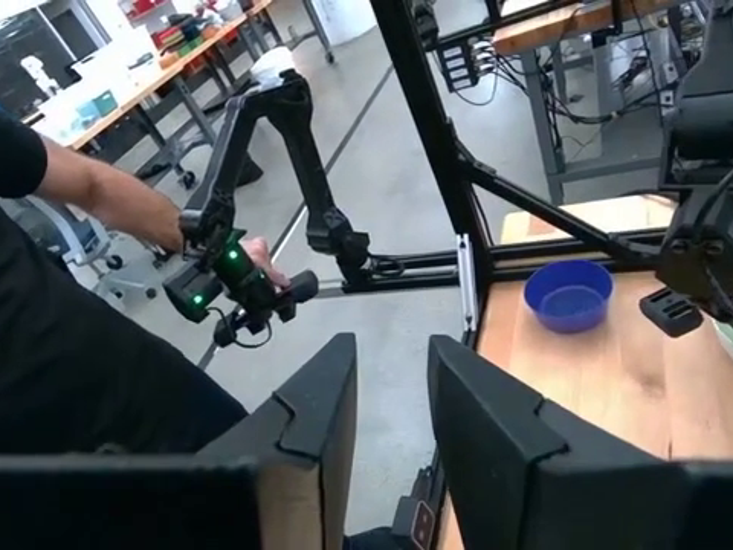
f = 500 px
[request] Need depth of the person at column 2, row 306 from the camera.
A: 339 mm
B: 577 mm
C: 199 mm
D: 117 mm
[reply] B
[request] Next: depth of pixel column 584, row 93 minus depth of pixel column 368, row 407.
A: 2871 mm
B: 1678 mm
C: 981 mm
[reply] C
[request] How much distance lies between the person at column 2, row 306 and pixel column 171, row 385, point to point?
A: 291 mm
B: 607 mm
C: 877 mm
D: 421 mm
[reply] A
[request] nearer the camera? pixel column 428, row 492 or pixel column 171, row 385
A: pixel column 428, row 492
B: pixel column 171, row 385
[reply] A
[request] How much distance separates the camera from pixel column 365, row 159?
A: 2542 mm
B: 3619 mm
[reply] B
